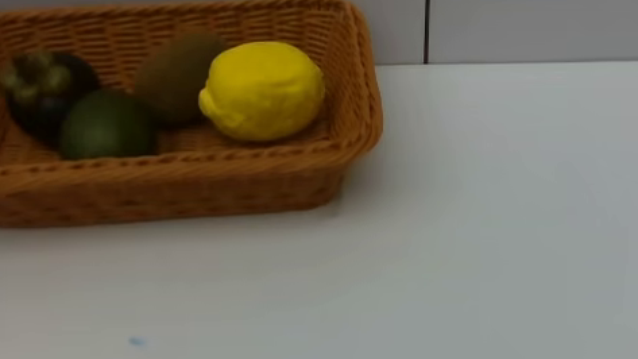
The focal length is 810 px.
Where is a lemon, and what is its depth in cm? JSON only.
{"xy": [263, 93], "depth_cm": 54.0}
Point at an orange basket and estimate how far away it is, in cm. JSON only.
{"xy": [18, 185], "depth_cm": 46.6}
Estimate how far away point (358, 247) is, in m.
0.531
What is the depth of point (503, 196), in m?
0.565
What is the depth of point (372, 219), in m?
0.550
